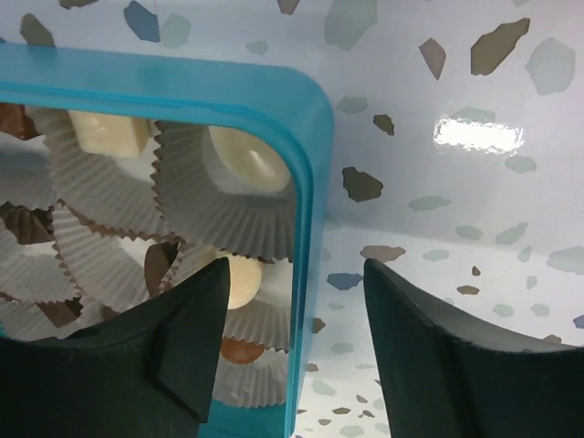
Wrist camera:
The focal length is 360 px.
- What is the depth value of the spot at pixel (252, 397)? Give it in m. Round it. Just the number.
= 0.22
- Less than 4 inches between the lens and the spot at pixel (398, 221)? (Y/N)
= N
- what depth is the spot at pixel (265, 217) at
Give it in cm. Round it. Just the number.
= 16
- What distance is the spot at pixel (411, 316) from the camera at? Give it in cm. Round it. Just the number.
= 9
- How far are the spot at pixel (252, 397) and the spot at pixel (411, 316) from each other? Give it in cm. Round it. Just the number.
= 16
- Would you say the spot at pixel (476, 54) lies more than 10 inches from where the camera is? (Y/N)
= N
